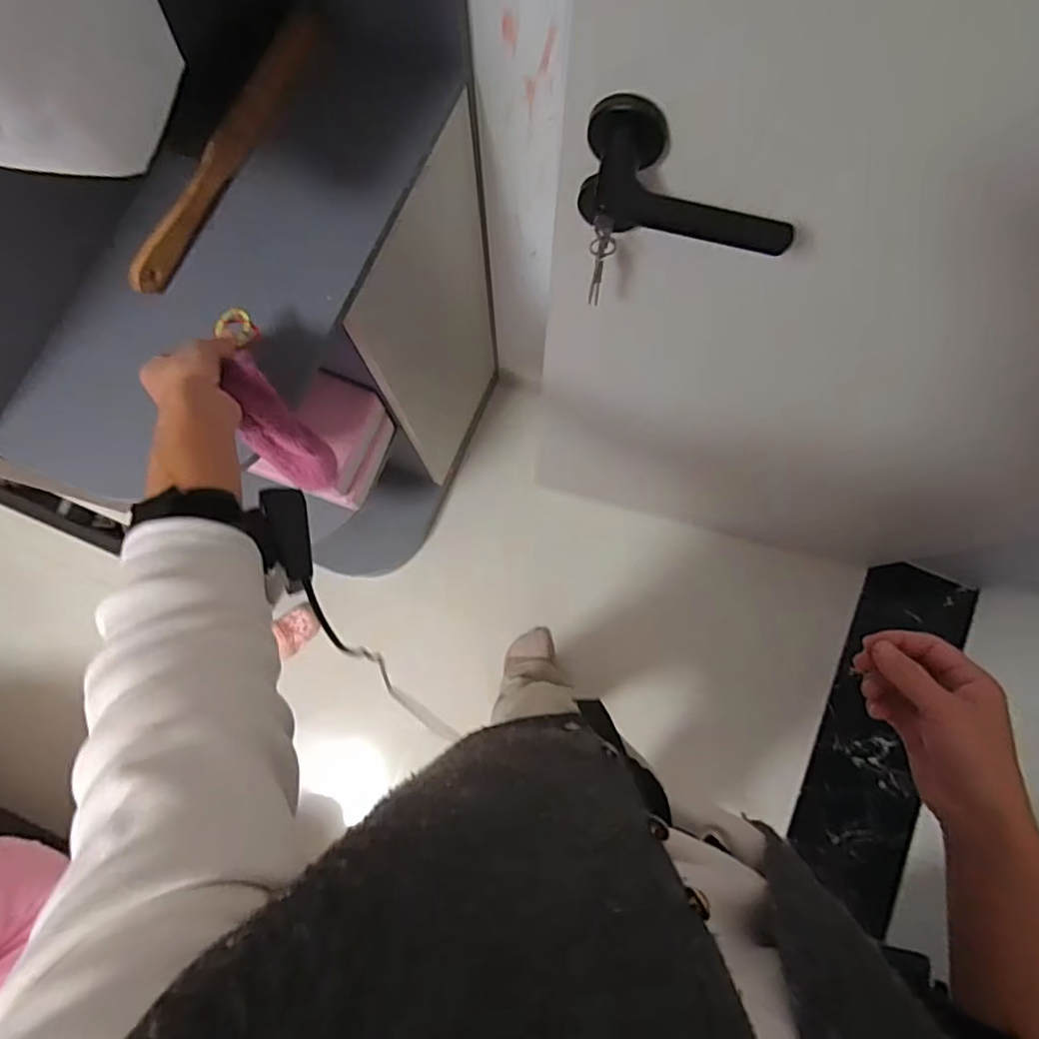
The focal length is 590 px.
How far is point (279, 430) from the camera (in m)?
0.515
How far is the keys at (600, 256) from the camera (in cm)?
48.5
